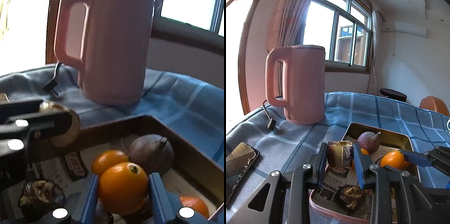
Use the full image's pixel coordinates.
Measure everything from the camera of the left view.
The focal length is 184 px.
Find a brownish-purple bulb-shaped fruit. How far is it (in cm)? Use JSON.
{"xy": [151, 154], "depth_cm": 17.9}
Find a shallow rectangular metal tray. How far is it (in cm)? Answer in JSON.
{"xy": [199, 159], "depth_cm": 18.6}
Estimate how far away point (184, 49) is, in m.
1.115
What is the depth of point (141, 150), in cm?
18.5
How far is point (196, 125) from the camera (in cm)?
31.5
